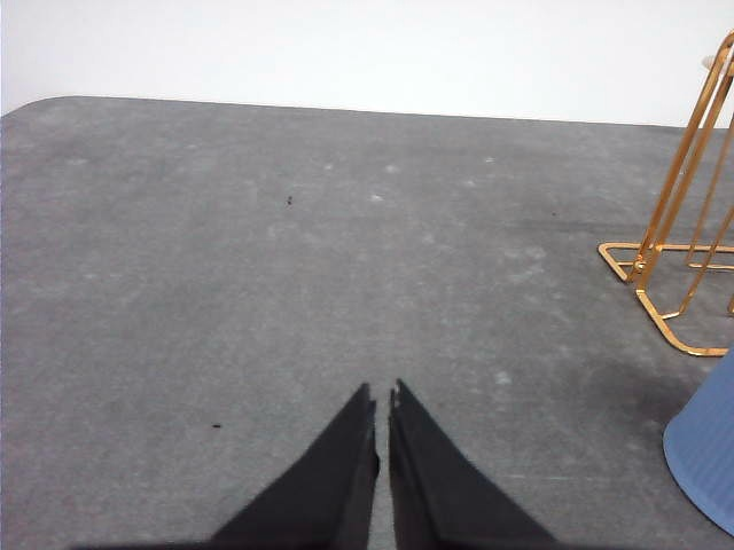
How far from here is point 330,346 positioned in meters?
0.301

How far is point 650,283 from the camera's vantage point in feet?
1.245

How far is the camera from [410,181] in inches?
19.99

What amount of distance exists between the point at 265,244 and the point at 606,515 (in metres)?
0.277

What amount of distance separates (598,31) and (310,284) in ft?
1.730

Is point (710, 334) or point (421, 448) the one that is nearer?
point (421, 448)

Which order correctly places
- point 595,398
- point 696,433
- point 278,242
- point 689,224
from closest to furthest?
point 696,433, point 595,398, point 278,242, point 689,224

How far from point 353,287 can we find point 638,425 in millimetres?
185

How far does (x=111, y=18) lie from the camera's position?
0.628m

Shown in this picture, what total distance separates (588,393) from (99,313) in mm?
285

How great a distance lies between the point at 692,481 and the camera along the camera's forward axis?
9.20 inches

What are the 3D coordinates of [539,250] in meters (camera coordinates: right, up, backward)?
(0.124, 0.019, -0.410)

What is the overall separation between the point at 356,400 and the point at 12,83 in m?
0.770

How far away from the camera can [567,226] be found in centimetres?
44.7

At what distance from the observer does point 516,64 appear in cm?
66.5

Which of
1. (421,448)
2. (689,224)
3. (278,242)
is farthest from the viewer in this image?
(689,224)

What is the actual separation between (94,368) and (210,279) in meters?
0.095

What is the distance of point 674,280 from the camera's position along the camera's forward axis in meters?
0.384

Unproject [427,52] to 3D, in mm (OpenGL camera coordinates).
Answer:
(57, 279, -655)

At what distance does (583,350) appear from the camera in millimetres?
314

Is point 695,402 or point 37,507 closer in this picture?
point 37,507

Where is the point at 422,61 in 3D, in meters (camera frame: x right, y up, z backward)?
(0.051, 0.270, -0.661)
